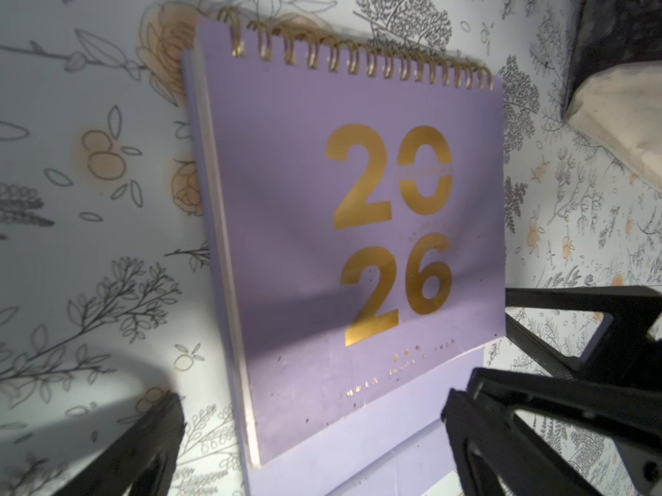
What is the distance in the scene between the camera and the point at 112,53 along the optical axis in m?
0.076

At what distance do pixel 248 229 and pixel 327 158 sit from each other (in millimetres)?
38

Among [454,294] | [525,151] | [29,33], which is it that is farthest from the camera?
[525,151]

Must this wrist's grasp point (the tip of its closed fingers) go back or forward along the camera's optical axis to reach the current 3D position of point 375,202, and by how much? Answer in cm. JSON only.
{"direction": "forward", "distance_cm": 1.9}

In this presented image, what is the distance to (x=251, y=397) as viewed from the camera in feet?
0.305

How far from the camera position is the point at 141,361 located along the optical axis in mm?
88

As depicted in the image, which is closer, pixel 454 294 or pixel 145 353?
pixel 145 353

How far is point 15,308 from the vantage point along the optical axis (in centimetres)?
7.1

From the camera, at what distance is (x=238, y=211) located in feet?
0.280

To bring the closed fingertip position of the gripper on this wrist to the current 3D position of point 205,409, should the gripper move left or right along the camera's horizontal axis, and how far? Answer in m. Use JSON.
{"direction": "left", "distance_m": 0.040}

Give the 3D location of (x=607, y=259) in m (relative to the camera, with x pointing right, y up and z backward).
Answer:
(0.274, -0.010, -0.297)

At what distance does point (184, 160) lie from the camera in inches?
3.50

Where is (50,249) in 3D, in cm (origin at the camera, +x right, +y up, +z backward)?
(-7.9, 0.0, -7.3)

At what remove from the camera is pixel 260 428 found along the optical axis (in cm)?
9.5

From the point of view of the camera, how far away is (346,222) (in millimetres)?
107

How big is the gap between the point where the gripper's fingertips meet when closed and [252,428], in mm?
22

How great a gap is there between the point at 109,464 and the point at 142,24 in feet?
0.369

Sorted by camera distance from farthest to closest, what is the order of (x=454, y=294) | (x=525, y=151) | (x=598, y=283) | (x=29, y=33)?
1. (x=598, y=283)
2. (x=525, y=151)
3. (x=454, y=294)
4. (x=29, y=33)

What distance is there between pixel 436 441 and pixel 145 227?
0.621 ft

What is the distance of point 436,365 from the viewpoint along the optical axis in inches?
5.68

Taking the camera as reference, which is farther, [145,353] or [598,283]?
[598,283]

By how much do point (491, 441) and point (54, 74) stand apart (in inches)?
5.74

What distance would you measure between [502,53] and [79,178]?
0.218 m

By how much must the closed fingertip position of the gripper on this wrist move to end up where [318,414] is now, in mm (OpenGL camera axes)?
(1, -11, -13)

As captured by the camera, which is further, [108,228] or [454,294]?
[454,294]

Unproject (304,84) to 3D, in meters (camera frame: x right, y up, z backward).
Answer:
(-0.009, 0.052, -0.094)

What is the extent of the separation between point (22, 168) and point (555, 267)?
31.4 centimetres
